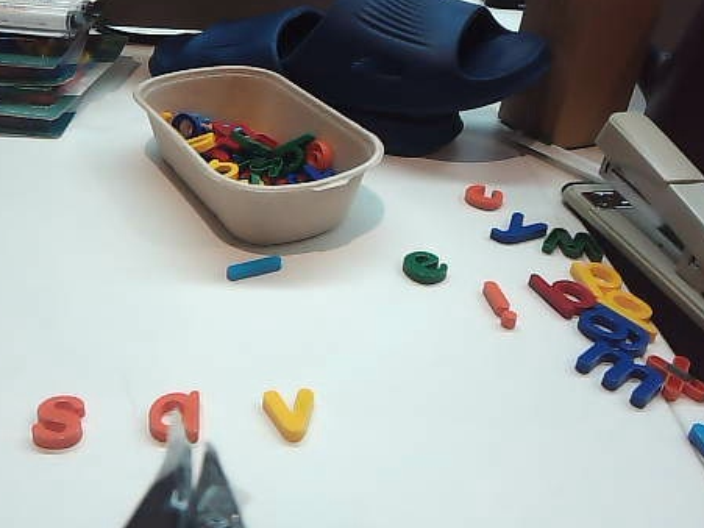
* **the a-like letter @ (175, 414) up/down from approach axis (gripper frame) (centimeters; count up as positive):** -15
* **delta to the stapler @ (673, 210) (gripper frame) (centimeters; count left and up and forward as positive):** (-23, -13, 26)
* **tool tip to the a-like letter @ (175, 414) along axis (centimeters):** 14
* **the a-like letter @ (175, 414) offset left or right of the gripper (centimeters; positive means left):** 3
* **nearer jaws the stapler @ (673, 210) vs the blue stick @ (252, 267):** blue stick
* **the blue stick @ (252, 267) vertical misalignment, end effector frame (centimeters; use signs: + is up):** -16
